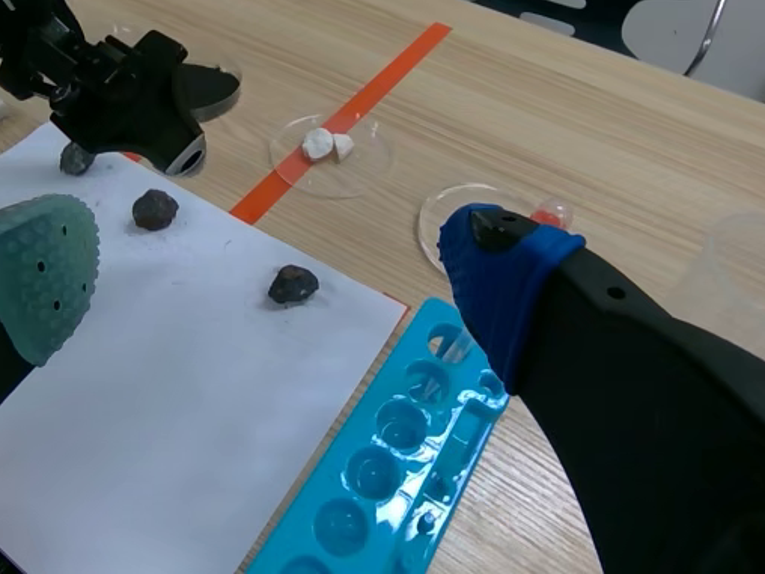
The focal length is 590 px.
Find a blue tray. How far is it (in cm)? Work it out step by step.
Position in the image: (395, 454)
Endpoints: (339, 433), (454, 510)
Apparent span = √((454 − 339)² + (510 − 433)²) = 138 px
True span ≈ 6.2 cm
Distance = focal length × true span / apparent span = 590 × 6.2 / 138 = 26.5 cm
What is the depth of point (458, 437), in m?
0.287
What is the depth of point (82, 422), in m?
0.293
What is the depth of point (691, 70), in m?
1.033
